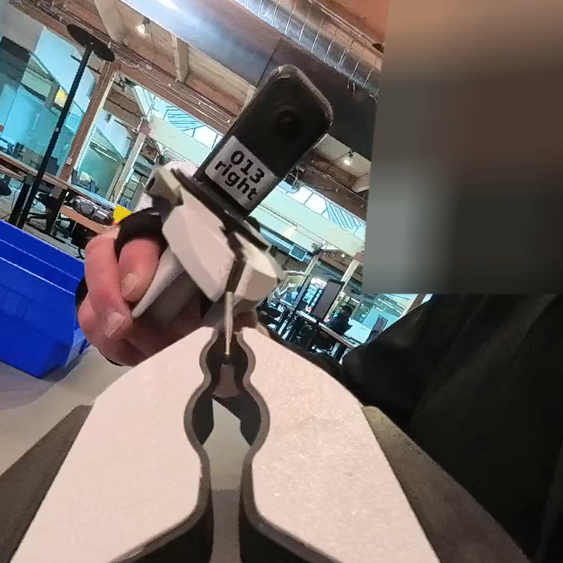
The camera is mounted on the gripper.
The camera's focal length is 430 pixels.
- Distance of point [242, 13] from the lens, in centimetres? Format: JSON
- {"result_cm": 435.8}
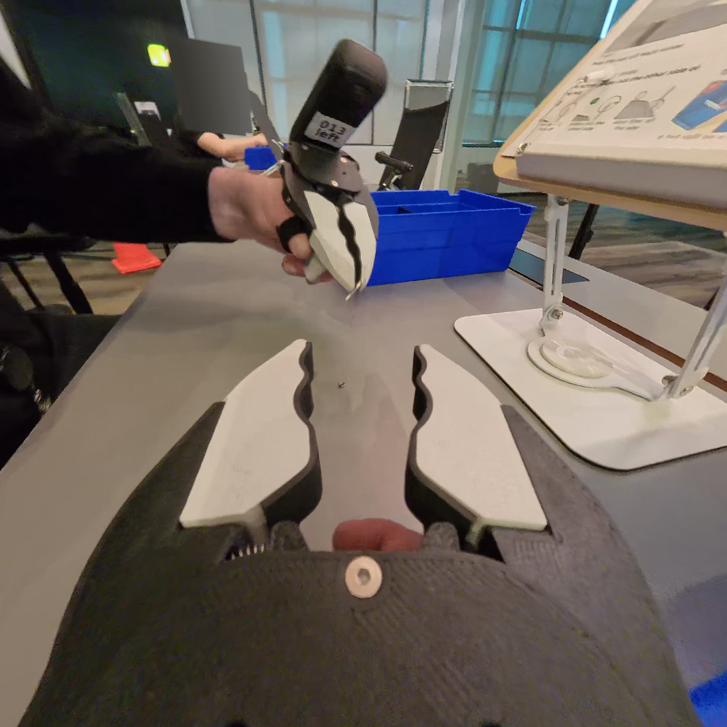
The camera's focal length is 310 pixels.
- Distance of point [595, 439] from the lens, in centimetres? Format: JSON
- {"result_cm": 22.9}
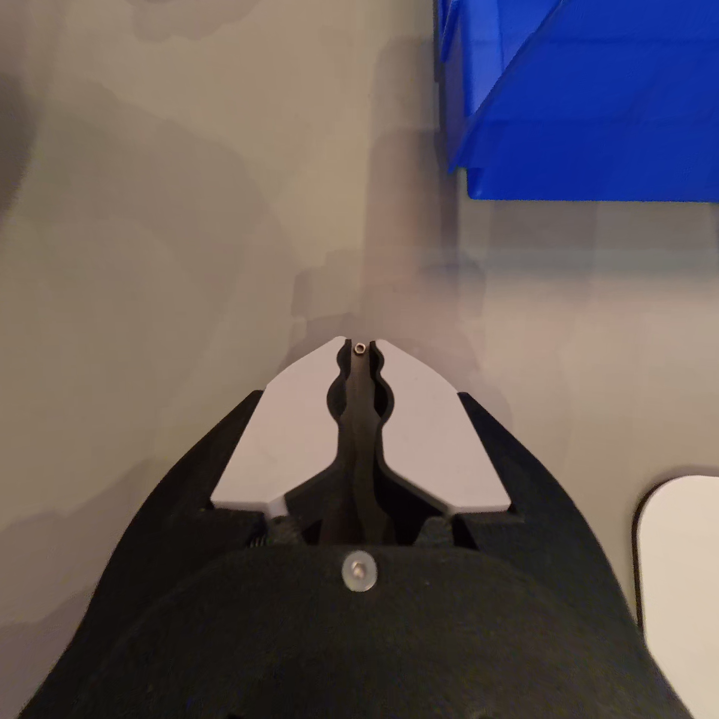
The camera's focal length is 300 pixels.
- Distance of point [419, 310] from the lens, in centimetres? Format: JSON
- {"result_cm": 15.2}
